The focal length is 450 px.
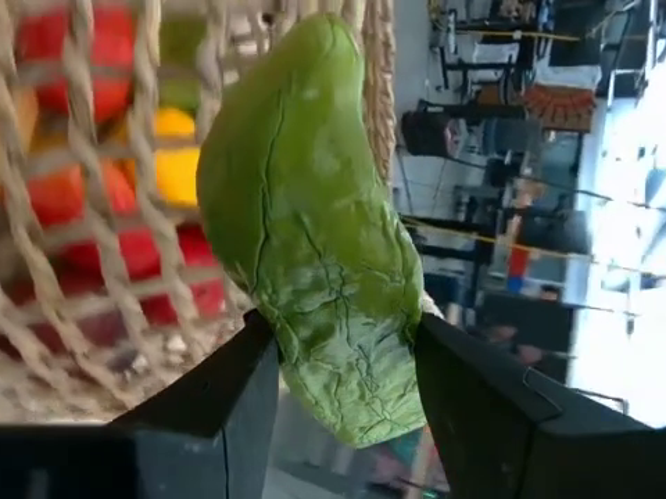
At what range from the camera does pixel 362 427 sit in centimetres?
12.3

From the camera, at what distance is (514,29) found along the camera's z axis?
450.0 cm

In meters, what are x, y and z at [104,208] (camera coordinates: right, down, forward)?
(-0.074, -0.013, 0.142)

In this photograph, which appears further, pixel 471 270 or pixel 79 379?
pixel 471 270

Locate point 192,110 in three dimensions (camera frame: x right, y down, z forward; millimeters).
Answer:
(-46, -46, 145)

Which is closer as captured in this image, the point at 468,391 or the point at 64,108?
the point at 468,391

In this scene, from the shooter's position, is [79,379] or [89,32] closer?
[89,32]

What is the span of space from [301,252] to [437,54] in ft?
16.816

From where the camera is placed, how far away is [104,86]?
5.35 inches

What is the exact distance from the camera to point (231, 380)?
0.228 ft

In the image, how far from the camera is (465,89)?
4.736 m

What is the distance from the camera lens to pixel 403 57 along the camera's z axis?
378.0cm

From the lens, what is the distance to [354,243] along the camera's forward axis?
0.090 meters

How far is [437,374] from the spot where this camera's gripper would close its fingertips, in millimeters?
25

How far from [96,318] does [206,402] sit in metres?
0.121

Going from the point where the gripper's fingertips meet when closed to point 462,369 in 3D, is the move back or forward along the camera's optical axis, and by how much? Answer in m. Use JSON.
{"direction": "back", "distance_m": 0.028}

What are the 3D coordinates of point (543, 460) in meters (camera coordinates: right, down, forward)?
(0.028, 0.028, 0.060)

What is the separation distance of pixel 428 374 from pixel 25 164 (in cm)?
13.6

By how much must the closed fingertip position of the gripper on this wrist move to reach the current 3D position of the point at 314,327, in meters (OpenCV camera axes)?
(-0.009, -0.002, -0.011)

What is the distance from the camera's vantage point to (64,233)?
14.5cm

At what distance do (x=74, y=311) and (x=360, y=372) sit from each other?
0.112 meters

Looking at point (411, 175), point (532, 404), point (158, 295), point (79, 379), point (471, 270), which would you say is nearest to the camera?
point (532, 404)

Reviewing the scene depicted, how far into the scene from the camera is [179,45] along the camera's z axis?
14.2 centimetres

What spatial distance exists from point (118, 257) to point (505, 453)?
131 mm

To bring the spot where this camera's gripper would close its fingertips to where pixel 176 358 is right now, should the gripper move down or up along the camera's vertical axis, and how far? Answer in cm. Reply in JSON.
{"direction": "down", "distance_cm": 2.6}

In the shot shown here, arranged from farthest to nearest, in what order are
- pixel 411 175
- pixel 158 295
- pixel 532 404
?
pixel 411 175, pixel 158 295, pixel 532 404

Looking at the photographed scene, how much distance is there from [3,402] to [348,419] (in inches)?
7.35
